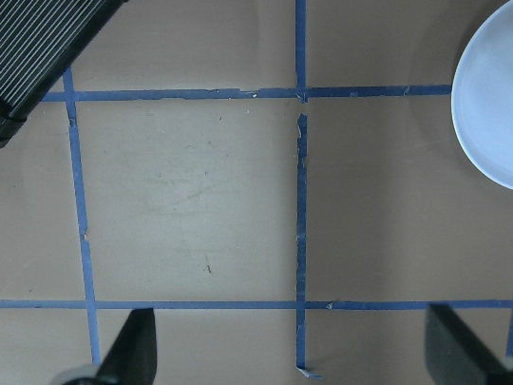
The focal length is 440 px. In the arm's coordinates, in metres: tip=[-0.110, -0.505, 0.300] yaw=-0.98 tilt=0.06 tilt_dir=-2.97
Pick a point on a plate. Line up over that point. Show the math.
Plate: pixel (502, 100)
Spot straight below the gripper: (273, 163)
Offset right in the picture ≈ 0.227 m
Offset up in the picture ≈ 0.062 m
Picture right, in the arm's axes = (cos(yaw), sin(yaw)) = (cos(-0.98), sin(-0.98)) = (0.557, -0.830)
Picture up, in the arm's axes = (-sin(yaw), cos(yaw)) = (0.830, 0.557)
Move = offset right × picture right + offset up × picture up = 0.227 × (0.557, -0.830) + 0.062 × (0.830, 0.557) = (0.178, -0.154) m
Target = tip + move = (-0.110, -0.505) + (0.178, -0.154) = (0.068, -0.659) m
Distance to move = √(0.178² + (-0.154)²) = 0.235 m
Lined up before the move (within 0.02 m)? 0.235 ≥ 0.02, so no
